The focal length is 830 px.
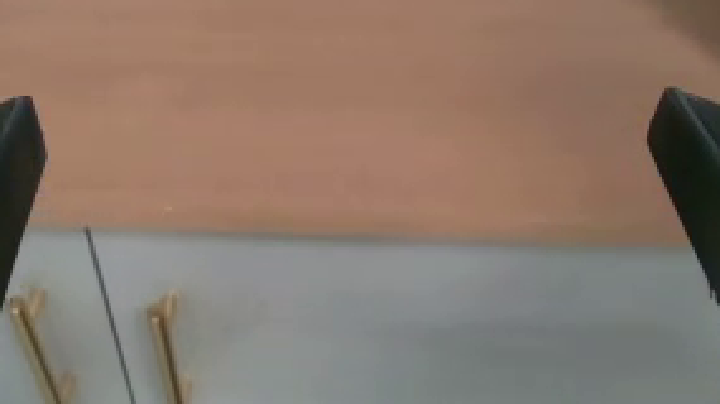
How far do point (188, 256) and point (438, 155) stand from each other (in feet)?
0.490

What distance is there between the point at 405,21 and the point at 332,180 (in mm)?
165

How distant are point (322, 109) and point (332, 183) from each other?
0.061 metres

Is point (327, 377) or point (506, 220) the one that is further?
point (327, 377)

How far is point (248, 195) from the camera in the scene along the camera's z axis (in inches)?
16.56

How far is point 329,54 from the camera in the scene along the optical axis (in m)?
0.516

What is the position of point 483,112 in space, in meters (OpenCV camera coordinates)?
(0.070, -0.053, 0.484)

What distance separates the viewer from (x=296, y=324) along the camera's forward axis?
510mm

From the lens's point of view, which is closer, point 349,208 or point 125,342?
point 349,208

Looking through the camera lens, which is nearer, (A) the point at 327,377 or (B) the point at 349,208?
(B) the point at 349,208

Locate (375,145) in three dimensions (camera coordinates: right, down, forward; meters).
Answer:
(0.007, -0.032, 0.457)

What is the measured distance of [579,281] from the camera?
1.561 feet

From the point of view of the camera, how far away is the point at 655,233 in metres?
0.435

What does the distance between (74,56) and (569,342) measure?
14.06 inches

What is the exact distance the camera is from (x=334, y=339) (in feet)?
1.715

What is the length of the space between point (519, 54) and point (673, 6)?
0.447ft

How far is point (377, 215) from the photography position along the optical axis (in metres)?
0.422

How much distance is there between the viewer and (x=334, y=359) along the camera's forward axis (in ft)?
1.777

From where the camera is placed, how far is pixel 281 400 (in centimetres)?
58.3

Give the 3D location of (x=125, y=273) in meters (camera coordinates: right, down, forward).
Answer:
(-0.138, 0.042, 0.469)

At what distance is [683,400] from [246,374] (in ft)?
0.984
